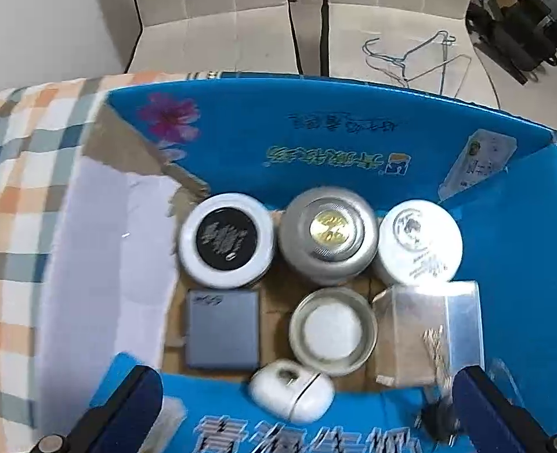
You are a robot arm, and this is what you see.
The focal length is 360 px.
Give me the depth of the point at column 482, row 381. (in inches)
3.5
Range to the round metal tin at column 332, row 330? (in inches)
9.9
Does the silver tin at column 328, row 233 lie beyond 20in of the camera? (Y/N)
N.
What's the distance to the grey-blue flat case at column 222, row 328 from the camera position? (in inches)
9.6
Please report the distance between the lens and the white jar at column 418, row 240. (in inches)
9.7
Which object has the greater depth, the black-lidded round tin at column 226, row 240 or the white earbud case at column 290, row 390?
black-lidded round tin
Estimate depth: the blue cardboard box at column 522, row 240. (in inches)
8.6
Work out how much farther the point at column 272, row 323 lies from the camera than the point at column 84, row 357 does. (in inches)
2.7
